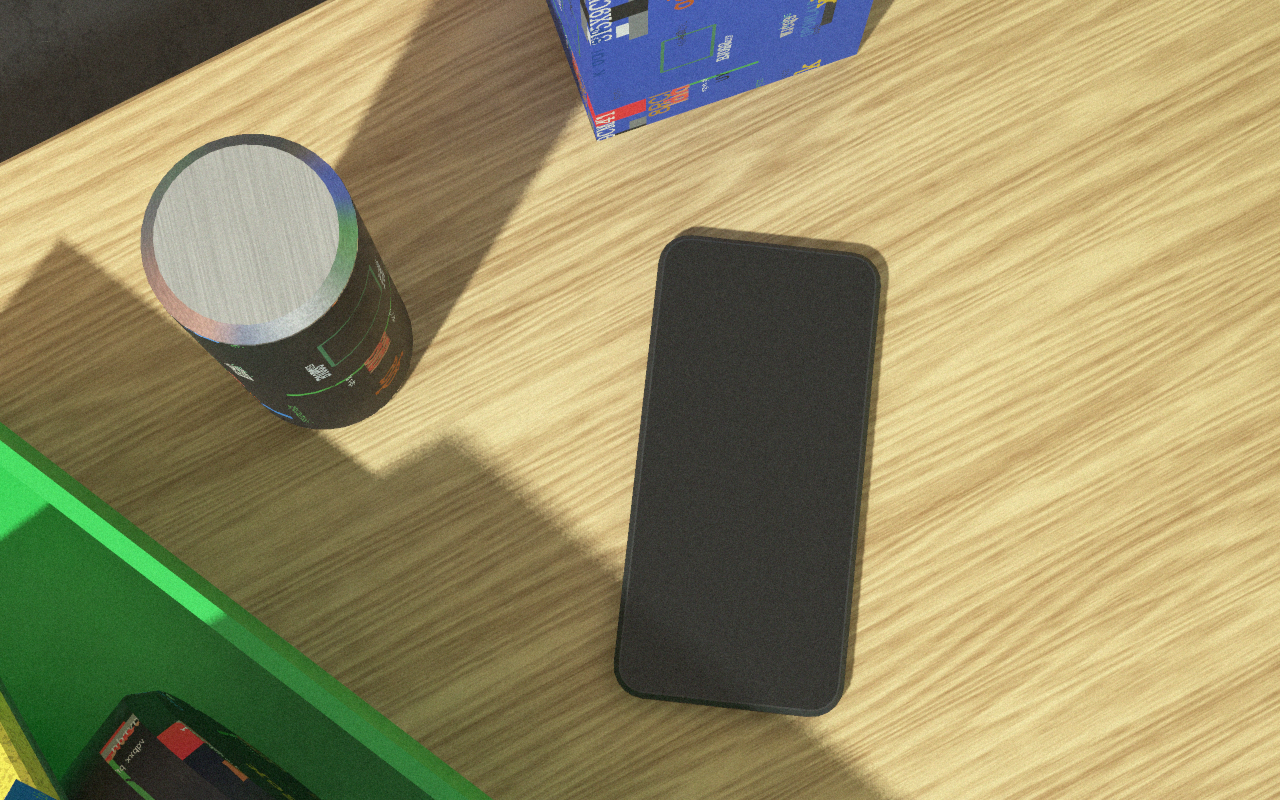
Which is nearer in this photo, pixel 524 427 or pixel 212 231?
pixel 212 231

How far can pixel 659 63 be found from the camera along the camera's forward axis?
1.932 feet

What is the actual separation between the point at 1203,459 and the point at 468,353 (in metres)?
0.225

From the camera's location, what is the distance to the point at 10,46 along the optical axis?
4.620 ft

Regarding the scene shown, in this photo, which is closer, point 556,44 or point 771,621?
point 771,621

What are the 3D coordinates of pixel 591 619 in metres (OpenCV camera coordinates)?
(-0.014, 0.065, 0.615)

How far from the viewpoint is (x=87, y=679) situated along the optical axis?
1.996ft

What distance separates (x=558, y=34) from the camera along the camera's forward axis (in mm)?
645

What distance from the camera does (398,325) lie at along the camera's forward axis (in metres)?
0.587

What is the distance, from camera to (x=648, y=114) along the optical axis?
2.072 ft

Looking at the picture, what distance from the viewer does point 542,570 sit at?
0.617 metres

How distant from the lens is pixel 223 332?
49.5 centimetres

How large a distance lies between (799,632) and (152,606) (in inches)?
7.56

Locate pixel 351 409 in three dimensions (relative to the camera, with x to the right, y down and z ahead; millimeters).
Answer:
(-84, 3, 600)

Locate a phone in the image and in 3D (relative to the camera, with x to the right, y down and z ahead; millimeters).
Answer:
[748,477], at (32, 23, 614)

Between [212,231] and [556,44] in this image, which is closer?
[212,231]

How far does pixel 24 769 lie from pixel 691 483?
0.207 meters

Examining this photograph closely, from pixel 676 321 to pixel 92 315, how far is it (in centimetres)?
17.9
